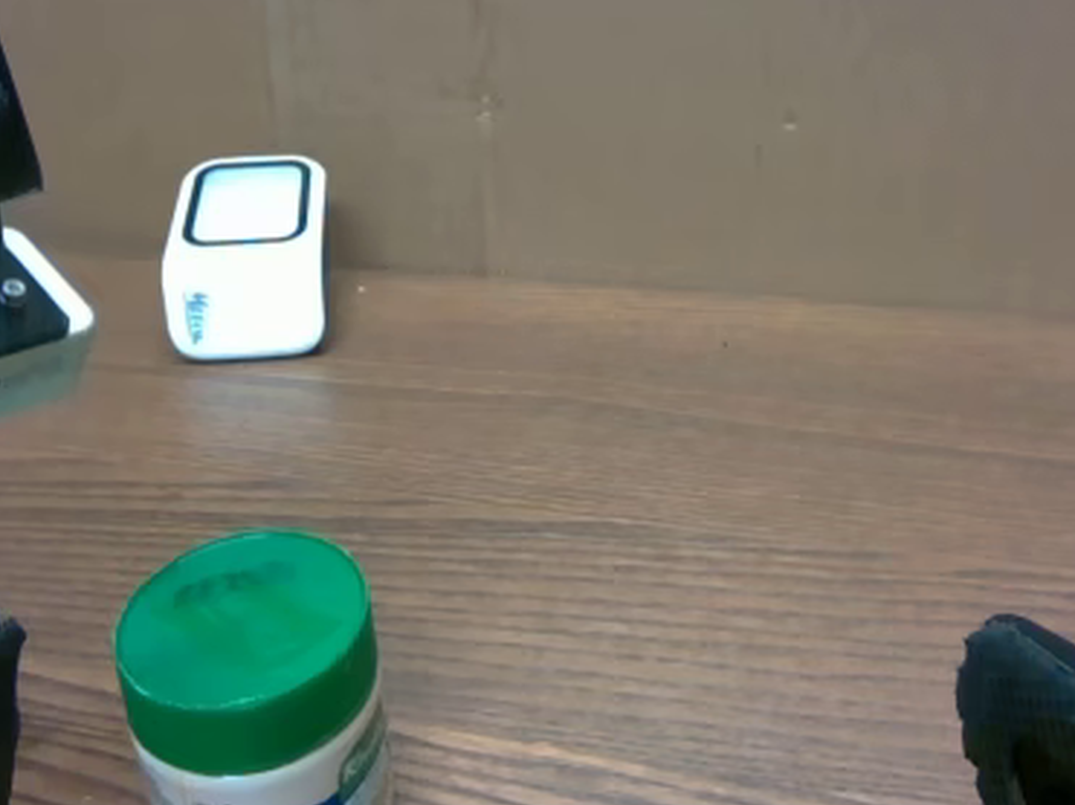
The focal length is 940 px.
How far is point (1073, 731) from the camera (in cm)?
7.7
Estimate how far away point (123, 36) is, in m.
0.652
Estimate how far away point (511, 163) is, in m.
0.624
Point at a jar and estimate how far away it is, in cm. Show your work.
Pixel: (247, 652)
Edge pixels: (125, 708), (378, 678)
Apparent size = sqrt((378 - 125)^2 + (708 - 678)^2) = 255 px
True size ≈ 6.2 cm
Depth = focal length * true size / apparent size = 940 * 6.2 / 255 = 22.9 cm
